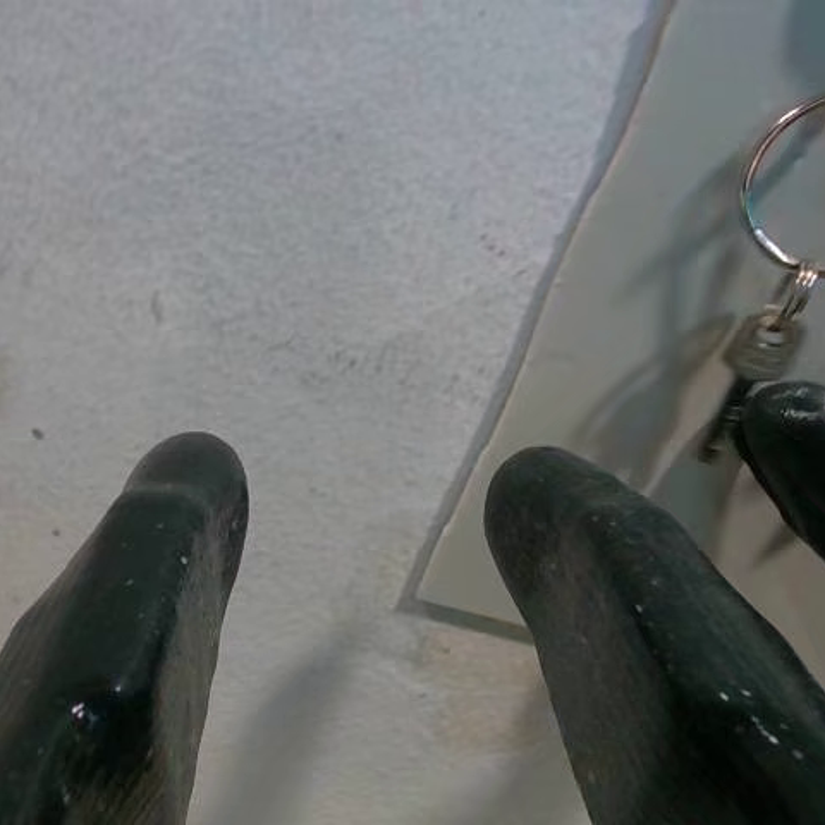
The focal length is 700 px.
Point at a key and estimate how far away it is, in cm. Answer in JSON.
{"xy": [765, 344], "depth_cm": 17.9}
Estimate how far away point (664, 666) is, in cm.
6.0
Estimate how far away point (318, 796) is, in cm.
26.0
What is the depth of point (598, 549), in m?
0.073
